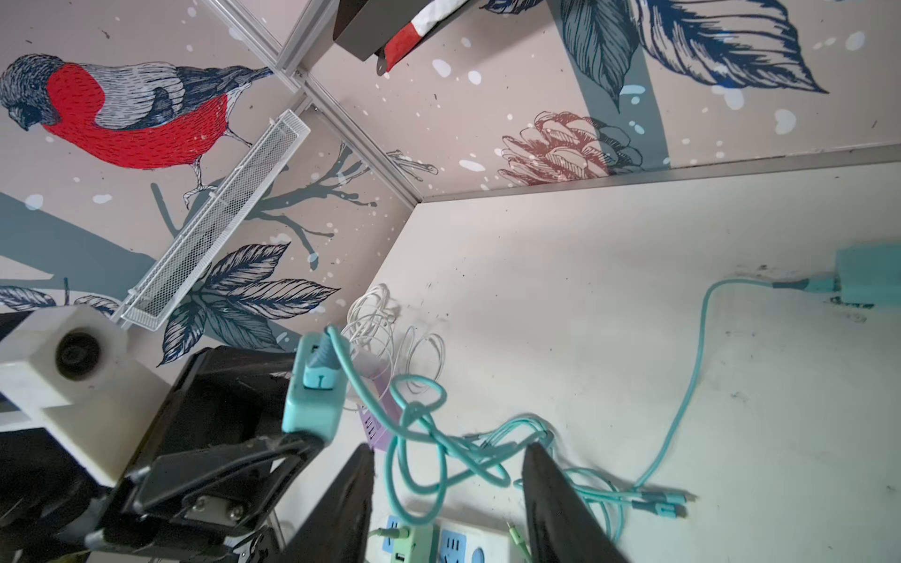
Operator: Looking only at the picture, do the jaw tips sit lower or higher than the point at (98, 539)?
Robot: Higher.
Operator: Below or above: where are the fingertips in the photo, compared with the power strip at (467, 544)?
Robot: Above.
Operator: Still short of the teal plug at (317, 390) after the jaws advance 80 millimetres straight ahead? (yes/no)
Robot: No.
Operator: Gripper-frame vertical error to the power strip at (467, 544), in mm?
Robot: Down 293 millimetres.
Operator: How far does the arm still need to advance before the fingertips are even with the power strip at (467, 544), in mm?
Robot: Around 114 millimetres.
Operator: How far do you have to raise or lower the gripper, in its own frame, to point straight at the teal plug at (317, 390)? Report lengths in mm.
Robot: Down 24 millimetres.
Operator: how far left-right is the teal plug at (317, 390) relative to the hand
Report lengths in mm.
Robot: Left 60 millimetres.
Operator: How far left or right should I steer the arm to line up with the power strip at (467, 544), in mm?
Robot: Right 21 millimetres.
